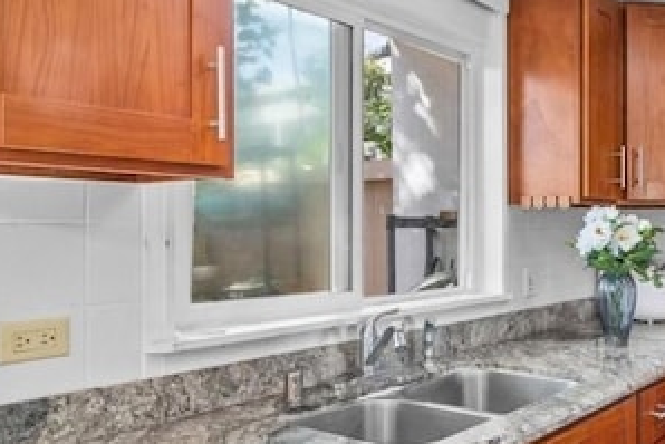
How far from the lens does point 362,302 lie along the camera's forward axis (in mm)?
2122

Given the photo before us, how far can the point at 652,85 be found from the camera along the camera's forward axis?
8.35ft

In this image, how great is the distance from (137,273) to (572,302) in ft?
6.21

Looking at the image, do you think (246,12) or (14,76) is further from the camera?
(246,12)

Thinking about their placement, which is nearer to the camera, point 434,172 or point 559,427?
point 559,427

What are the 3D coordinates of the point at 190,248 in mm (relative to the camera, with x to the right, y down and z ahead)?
(-312, 66, 1708)

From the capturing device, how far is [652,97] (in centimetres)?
254

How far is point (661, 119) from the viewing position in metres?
2.53

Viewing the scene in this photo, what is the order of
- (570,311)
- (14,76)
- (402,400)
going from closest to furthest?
(14,76)
(402,400)
(570,311)

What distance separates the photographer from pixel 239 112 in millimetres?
1870

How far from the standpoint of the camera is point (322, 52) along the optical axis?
209cm

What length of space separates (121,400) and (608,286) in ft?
5.31

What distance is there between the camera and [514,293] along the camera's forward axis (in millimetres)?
2526

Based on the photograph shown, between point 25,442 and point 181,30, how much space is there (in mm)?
787

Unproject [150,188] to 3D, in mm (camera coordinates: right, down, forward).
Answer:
(-363, -66, 1567)

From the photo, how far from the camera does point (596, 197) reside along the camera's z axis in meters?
2.40

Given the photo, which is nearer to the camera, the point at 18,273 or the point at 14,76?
the point at 14,76

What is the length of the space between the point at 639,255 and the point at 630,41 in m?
0.89

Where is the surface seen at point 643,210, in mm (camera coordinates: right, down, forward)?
(1407, -55, 2936)

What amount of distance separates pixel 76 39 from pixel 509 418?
105 centimetres

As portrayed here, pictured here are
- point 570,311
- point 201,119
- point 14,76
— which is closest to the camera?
point 14,76

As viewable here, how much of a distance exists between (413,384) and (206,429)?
0.59m

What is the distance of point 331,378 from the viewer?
1876 mm
